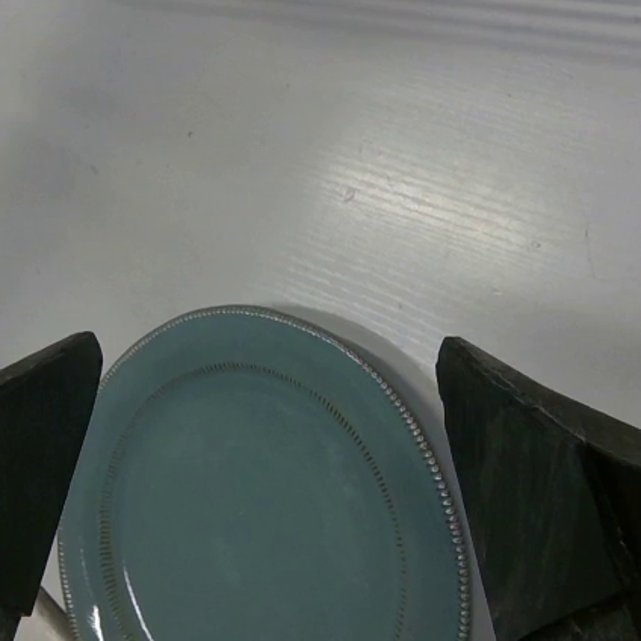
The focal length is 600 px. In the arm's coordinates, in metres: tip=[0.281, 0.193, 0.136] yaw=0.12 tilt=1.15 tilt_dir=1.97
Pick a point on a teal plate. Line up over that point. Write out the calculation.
Teal plate: at (275, 535)
Where the gripper would land: (425, 366)
Gap right in the picture: about -0.070 m
Gap up in the picture: about -0.075 m
Picture right, in the arm's axes = (cos(yaw), sin(yaw)) = (cos(0.12), sin(0.12)) = (0.993, 0.120)
Picture up, in the arm's axes = (-sin(yaw), cos(yaw)) = (-0.120, 0.993)
Move = gap right * picture right + gap up * picture up = -0.070 * (0.993, 0.120) + (-0.075) * (-0.120, 0.993) = (-0.061, -0.083) m
Goal = tip + move = (0.281, 0.193) + (-0.061, -0.083) = (0.220, 0.110) m
Length of the move = sqrt((-0.061)^2 + (-0.083)^2) = 0.103 m
Lined up to begin with (within 0.02 m)? 0.103 >= 0.02, so no
